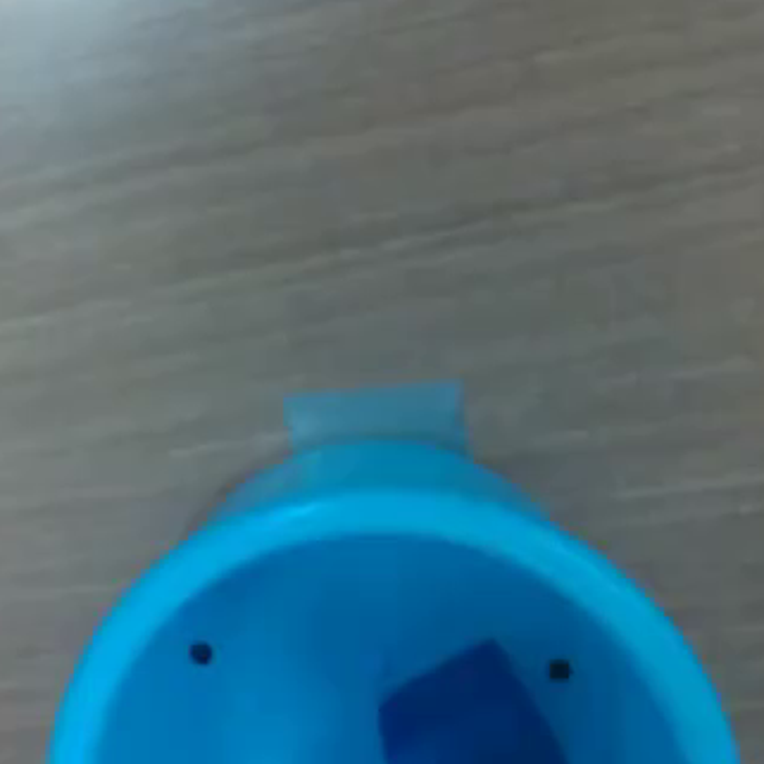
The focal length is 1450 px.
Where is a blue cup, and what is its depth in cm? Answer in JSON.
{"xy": [163, 684], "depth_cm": 26.9}
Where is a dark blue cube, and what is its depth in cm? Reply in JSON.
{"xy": [474, 755], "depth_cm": 24.8}
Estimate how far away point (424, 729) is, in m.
0.253
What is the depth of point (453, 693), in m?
0.260
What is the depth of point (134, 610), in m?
0.213
